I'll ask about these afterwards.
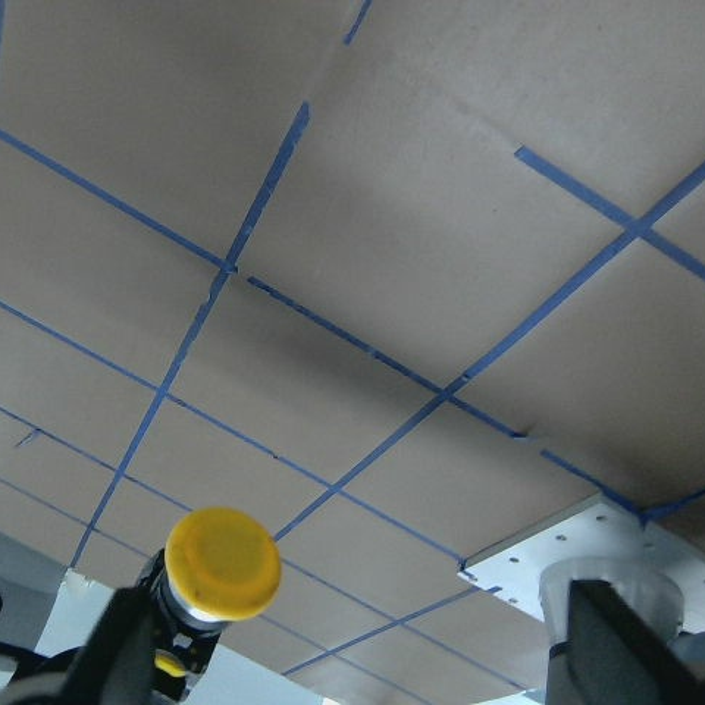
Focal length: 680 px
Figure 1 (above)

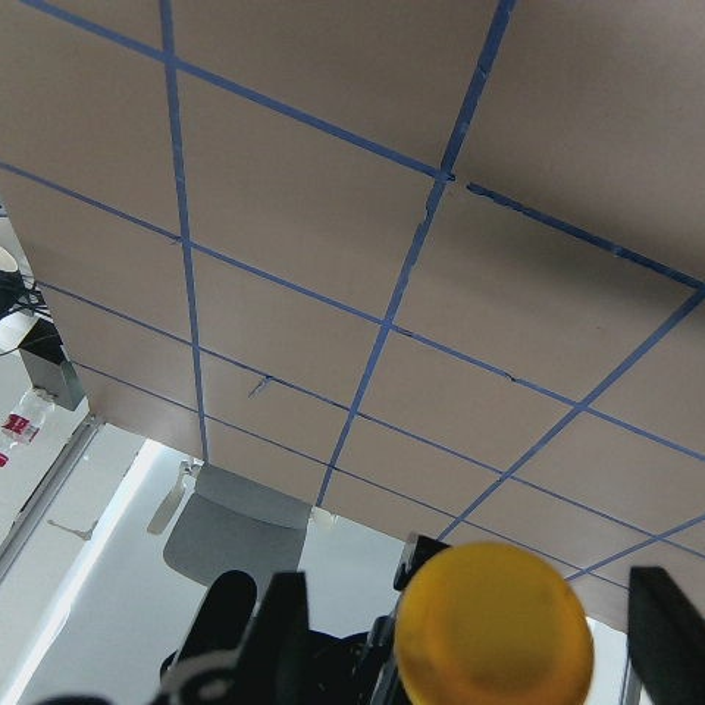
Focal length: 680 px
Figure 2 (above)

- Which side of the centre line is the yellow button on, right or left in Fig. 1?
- left
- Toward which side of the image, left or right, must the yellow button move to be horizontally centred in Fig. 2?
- left
